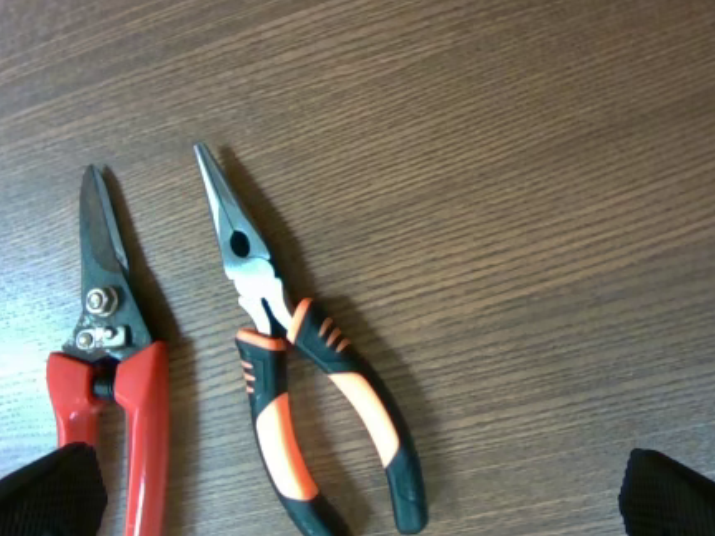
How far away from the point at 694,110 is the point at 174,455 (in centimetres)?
23.7

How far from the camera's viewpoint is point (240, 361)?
21.4 cm

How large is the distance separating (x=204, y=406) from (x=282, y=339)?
0.046 metres

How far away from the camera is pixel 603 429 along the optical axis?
7.39 inches

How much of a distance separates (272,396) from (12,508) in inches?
4.94

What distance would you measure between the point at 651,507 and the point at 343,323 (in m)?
0.135

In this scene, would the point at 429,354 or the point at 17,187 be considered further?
the point at 17,187

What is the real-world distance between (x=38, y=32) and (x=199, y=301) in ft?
0.482

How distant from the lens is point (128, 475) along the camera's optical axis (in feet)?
0.660

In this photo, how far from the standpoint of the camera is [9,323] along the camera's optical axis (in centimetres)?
23.4

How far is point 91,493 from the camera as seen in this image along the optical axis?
0.092 meters

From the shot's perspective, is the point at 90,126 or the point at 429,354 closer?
the point at 429,354

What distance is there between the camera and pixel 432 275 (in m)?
0.203

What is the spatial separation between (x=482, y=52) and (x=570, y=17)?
0.034m

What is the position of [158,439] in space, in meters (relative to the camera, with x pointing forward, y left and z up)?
(0.205, 0.076, -0.066)

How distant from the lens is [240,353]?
199 millimetres

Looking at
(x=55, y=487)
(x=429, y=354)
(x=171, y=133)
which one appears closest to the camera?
(x=55, y=487)

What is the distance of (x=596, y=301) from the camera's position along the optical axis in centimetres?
19.2

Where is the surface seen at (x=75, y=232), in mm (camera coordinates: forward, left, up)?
(232, 122, 15)

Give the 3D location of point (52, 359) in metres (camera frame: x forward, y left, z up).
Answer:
(0.215, 0.123, -0.037)

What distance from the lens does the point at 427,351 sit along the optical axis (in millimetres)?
201

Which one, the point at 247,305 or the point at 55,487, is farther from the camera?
the point at 247,305

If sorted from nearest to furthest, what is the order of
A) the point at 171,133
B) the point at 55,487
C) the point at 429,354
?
the point at 55,487 → the point at 429,354 → the point at 171,133
